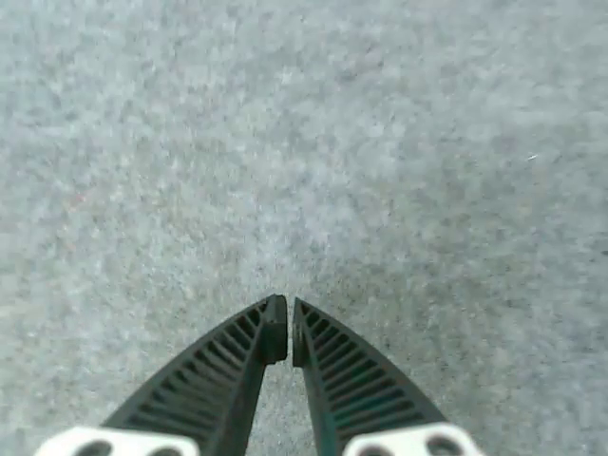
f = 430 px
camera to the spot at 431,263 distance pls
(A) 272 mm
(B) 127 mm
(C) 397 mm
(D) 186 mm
D
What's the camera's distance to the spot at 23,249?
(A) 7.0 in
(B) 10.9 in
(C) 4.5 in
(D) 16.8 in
A
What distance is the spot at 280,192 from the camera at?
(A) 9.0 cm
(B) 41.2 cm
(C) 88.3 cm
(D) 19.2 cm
D
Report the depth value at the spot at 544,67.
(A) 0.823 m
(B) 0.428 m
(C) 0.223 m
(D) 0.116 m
C
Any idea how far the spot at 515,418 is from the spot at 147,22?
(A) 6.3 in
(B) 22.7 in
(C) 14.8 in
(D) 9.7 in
D
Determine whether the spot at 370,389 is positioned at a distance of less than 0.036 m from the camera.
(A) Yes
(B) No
B
